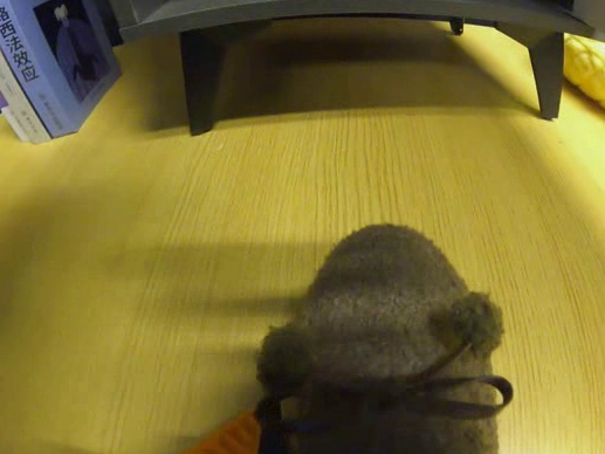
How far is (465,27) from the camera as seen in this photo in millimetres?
491

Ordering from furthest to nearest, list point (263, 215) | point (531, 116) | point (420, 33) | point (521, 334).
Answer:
point (420, 33)
point (531, 116)
point (263, 215)
point (521, 334)

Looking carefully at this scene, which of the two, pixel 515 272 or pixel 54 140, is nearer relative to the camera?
pixel 515 272

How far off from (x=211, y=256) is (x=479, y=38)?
1.719 ft

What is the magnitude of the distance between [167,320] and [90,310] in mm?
59

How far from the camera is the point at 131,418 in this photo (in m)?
0.17

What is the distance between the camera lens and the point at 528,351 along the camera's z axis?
0.19 metres

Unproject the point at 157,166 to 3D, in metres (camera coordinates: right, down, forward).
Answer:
(-0.123, -0.060, 0.308)

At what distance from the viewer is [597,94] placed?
0.33 m

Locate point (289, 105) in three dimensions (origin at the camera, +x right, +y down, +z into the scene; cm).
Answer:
(-1.2, -13.2, 34.7)

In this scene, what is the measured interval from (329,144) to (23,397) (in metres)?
0.32

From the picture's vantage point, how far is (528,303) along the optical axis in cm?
20.6

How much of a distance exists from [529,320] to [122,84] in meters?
0.52

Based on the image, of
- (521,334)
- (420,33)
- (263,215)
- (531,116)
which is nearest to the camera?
(521,334)

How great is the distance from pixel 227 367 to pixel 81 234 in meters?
0.17

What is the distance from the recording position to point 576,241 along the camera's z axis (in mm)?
232

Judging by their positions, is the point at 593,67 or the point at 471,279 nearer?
the point at 471,279

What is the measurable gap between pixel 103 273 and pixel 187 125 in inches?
7.21

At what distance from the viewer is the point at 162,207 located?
27.6 centimetres

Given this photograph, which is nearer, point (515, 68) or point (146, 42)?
point (515, 68)

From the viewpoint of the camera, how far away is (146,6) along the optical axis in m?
0.23

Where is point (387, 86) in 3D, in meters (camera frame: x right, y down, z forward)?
(0.087, -0.167, 0.364)

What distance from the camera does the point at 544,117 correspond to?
329 millimetres
